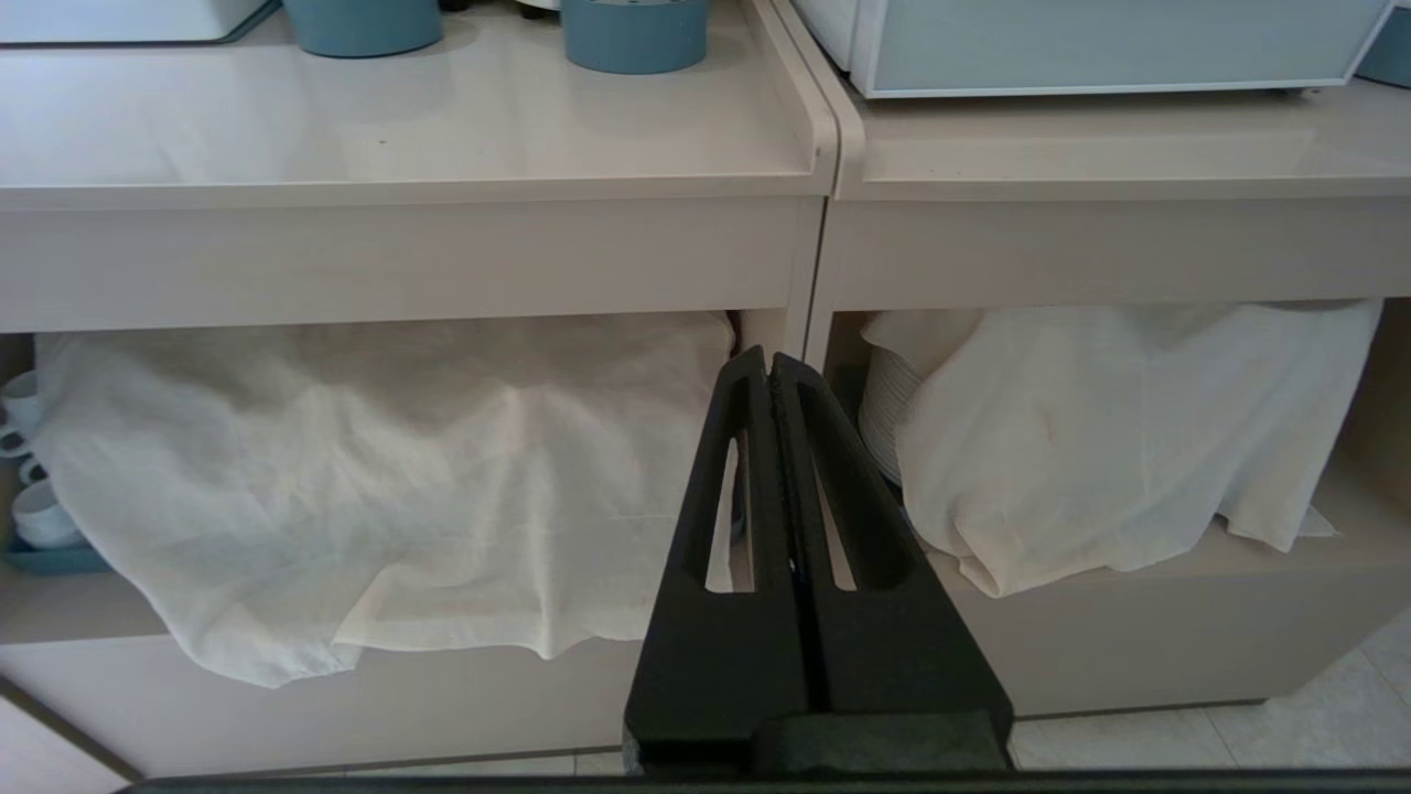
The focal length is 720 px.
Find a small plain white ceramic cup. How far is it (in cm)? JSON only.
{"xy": [46, 527], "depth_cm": 74.1}
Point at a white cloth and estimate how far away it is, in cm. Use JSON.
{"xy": [1109, 422], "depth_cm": 74.2}
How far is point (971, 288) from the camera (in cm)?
50.7
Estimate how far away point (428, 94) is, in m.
0.516
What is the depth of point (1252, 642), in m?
0.952
